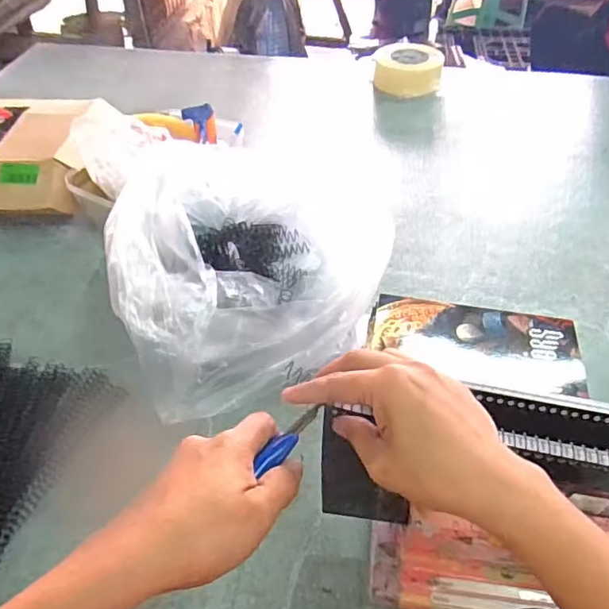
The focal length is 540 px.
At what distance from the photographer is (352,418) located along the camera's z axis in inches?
12.43

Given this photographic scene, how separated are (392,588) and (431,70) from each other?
0.951 metres

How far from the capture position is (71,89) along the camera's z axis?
109.6 centimetres

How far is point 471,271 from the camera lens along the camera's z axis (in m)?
0.699

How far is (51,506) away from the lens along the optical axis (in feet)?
1.571

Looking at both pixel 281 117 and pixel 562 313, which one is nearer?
pixel 562 313

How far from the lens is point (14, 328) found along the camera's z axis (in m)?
0.616

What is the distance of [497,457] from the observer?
0.257 m

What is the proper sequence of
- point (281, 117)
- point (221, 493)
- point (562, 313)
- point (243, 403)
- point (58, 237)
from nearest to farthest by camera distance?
point (221, 493) → point (243, 403) → point (562, 313) → point (58, 237) → point (281, 117)

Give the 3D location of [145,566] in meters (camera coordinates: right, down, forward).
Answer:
(-0.069, 0.114, 0.235)

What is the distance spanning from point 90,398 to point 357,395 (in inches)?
14.12

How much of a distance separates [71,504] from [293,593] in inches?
8.41

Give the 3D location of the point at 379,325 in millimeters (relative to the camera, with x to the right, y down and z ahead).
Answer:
(75, 22, 540)

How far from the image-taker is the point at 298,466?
31.4 cm

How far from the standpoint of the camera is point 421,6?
7.795 feet

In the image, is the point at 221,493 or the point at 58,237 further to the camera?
the point at 58,237

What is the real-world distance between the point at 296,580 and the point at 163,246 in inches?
12.12

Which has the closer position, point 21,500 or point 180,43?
point 21,500

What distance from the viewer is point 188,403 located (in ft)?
1.535

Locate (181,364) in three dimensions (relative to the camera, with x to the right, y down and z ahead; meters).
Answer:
(-0.103, 0.051, 0.459)

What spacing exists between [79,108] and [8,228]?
0.730ft

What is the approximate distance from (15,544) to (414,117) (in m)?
0.919

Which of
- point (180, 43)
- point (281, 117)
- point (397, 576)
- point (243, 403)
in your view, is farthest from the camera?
point (180, 43)
